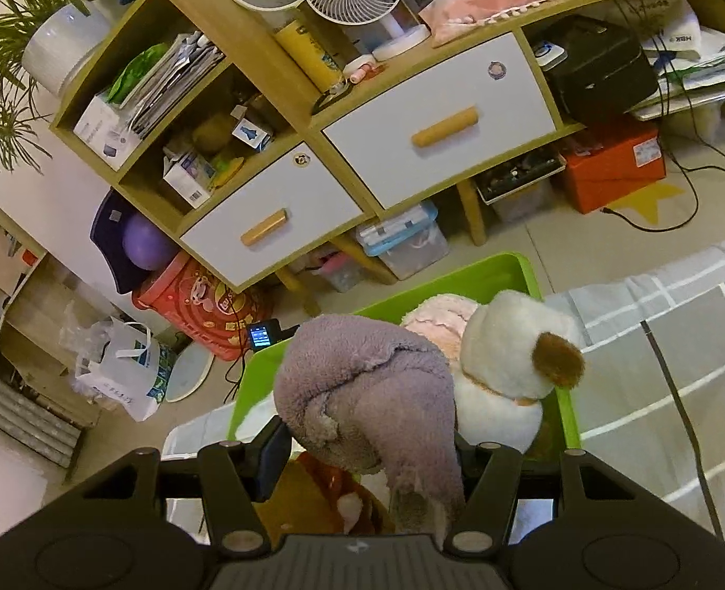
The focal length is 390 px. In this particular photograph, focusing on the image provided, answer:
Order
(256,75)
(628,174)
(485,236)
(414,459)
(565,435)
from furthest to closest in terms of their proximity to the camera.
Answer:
(485,236) → (628,174) → (256,75) → (565,435) → (414,459)

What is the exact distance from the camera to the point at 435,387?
111 millimetres

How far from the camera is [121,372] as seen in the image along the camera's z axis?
116.5 centimetres

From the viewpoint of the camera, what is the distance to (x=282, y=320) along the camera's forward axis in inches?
43.26

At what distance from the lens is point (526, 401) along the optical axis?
0.149 metres

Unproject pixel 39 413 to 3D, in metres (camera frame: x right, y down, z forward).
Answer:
(-1.697, 0.563, 1.450)

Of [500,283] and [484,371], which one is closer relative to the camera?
[484,371]

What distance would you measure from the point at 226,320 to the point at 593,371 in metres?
0.990

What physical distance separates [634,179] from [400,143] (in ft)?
1.585

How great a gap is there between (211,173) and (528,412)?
79.2cm

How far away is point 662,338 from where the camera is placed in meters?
0.198

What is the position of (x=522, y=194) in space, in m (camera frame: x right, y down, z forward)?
(0.332, -0.216, 0.752)

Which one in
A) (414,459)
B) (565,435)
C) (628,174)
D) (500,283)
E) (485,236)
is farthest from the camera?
(485,236)

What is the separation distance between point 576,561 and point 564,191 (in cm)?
83.7

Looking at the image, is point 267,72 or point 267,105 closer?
point 267,72

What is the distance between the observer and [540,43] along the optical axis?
1.756ft

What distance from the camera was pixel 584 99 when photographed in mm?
508

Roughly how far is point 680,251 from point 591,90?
1.030ft

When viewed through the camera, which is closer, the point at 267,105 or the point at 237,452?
the point at 237,452

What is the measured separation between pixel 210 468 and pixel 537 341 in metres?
0.122

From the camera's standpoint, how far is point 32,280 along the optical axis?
1141 millimetres

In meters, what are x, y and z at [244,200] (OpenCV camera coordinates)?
(-0.230, -0.189, 0.730)

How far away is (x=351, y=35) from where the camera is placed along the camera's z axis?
69.1 centimetres
